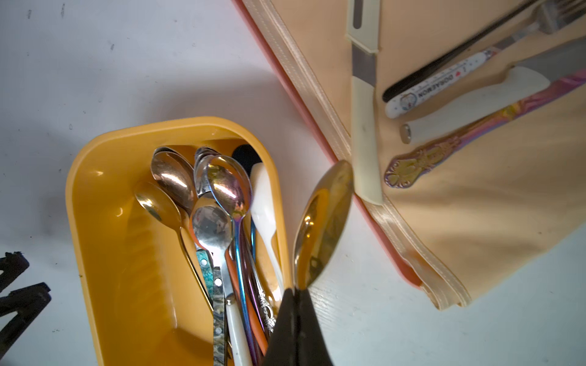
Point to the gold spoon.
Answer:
(323,221)

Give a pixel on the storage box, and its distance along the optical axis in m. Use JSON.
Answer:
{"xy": [127, 269], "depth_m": 0.192}

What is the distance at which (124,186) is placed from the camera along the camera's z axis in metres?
0.188

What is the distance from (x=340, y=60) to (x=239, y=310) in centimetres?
21.7

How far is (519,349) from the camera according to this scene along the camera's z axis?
7.47 inches

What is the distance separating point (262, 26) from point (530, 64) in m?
0.215

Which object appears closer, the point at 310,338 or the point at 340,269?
the point at 310,338

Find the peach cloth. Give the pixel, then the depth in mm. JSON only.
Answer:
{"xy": [475, 221], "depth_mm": 168}

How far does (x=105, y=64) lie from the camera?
207 millimetres

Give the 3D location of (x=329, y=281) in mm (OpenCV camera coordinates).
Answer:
(37, 91, 203)

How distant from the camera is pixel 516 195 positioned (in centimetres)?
16.5

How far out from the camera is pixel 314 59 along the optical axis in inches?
7.19

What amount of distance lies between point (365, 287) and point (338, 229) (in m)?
0.131

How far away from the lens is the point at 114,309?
17.6 centimetres

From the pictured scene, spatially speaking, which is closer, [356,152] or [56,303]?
[356,152]

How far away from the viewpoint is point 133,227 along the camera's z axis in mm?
202

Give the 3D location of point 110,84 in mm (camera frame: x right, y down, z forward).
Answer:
(-184, -92, 208)

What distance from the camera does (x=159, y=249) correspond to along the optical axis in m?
0.218

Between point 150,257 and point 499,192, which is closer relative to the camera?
point 499,192

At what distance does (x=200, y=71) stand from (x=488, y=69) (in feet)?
0.808
